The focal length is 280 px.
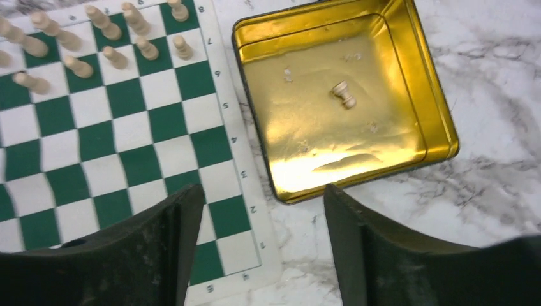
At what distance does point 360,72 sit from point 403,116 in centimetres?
6.5

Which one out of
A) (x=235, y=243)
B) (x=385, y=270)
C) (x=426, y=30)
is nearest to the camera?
(x=385, y=270)

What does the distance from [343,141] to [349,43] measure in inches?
4.27

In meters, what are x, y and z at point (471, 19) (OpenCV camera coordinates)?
(0.226, -0.154, 0.311)

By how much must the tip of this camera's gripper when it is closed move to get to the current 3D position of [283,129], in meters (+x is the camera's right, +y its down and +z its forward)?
(0.017, -0.045, 0.138)

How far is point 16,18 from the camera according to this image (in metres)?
0.290

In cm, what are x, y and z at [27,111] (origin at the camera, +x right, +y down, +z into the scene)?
(-25.2, -4.4, 28.1)

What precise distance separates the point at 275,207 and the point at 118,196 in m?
0.160

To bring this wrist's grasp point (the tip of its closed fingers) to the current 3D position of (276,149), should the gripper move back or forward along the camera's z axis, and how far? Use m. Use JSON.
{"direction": "forward", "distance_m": 0.136}

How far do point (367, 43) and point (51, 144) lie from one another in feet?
1.138

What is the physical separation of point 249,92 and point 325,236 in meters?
0.163

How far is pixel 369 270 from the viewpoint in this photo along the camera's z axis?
0.077 m

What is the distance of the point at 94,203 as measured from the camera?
27.7cm

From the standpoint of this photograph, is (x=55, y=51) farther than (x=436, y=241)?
Yes

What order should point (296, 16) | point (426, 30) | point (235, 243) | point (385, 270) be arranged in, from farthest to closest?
point (426, 30) → point (235, 243) → point (296, 16) → point (385, 270)

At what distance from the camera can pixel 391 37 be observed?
0.301m

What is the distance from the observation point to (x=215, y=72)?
29.3 centimetres

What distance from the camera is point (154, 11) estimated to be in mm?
296

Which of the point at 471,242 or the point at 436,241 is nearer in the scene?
the point at 436,241

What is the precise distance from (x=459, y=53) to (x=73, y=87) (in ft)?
1.378

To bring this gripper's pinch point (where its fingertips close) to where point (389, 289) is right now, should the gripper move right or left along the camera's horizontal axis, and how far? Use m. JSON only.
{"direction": "right", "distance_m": 0.033}

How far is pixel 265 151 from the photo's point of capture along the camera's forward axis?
240 millimetres

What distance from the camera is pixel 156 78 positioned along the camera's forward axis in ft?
0.951

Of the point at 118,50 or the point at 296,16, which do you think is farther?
the point at 118,50

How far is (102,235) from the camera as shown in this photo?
0.266ft

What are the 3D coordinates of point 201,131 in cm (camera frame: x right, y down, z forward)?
(-7.3, -2.4, 28.7)

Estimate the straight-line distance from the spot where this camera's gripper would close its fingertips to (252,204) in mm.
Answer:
139
